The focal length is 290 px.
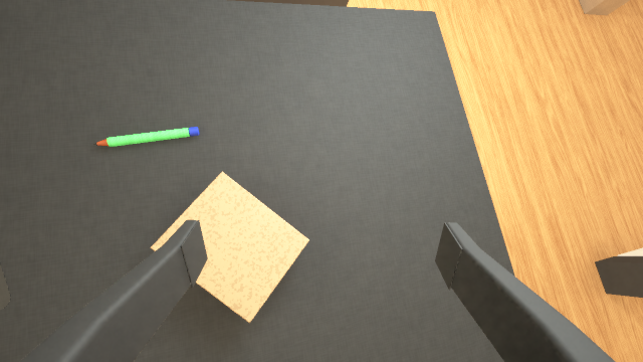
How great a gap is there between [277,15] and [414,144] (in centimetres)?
26.4

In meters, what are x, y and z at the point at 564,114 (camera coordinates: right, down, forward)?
(1.226, -0.338, 1.452)

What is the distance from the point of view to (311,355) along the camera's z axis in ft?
1.019

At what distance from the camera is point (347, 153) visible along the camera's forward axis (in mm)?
379

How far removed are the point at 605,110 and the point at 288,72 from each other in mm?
1959

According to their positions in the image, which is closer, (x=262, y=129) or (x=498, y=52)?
(x=262, y=129)

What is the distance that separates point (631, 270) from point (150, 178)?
1693 mm

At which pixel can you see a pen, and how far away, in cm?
[149, 137], 31.3 cm

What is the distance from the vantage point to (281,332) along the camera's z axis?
30.9 cm

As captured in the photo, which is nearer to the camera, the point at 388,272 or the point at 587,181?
the point at 388,272

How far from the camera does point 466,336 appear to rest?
360 millimetres

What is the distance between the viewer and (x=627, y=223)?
1379 mm

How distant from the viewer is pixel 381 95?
1.361 feet

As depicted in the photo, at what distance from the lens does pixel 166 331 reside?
0.283 meters

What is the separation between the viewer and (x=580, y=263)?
124.9 centimetres

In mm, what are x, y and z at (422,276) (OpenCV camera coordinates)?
(128, 120, 364)

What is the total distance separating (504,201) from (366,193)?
1125 millimetres

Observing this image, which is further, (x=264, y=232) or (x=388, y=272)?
(x=388, y=272)

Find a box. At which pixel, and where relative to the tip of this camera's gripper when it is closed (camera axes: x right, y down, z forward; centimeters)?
[240,245], offset (-7.8, 3.8, 15.9)
